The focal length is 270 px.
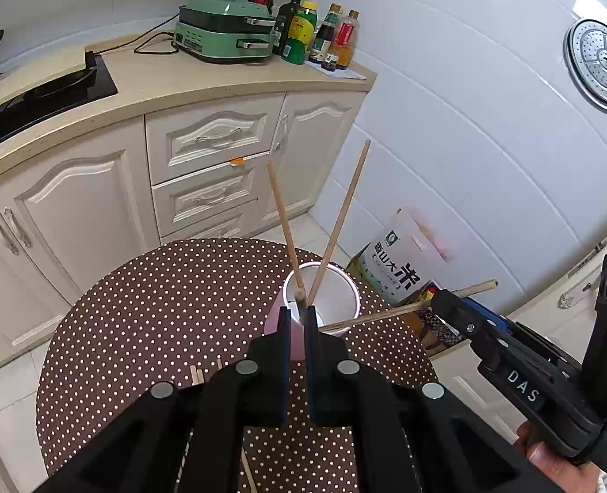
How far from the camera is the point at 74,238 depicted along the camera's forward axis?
51.7cm

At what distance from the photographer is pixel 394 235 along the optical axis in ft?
3.030

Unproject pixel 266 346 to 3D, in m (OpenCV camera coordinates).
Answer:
(-0.013, 0.034, 0.088)

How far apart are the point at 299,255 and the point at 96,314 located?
0.998 feet

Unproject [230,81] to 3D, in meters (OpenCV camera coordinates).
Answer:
(-0.172, -0.397, 0.551)

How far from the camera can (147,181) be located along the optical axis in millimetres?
589

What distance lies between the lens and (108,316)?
0.878 feet

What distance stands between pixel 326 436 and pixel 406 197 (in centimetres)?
92.1

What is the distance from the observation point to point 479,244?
840 millimetres

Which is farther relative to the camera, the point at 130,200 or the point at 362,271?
the point at 362,271

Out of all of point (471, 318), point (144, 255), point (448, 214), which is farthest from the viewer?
point (448, 214)

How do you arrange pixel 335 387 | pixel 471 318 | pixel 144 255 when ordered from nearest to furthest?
pixel 335 387 < pixel 471 318 < pixel 144 255

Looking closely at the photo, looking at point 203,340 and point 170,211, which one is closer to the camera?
point 203,340

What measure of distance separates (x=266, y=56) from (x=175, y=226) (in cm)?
60.4

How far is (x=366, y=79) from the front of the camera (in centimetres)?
86.9

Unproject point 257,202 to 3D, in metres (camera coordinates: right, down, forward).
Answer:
(-0.176, -0.171, 1.029)

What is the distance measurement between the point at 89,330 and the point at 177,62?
0.701 meters

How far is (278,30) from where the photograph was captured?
0.720 metres

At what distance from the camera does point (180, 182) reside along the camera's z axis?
67.9 cm

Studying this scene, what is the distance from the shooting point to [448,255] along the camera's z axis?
37.61 inches

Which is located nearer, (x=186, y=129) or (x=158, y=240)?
(x=186, y=129)

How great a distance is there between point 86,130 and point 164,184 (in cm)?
28.7

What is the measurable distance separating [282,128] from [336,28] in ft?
1.484
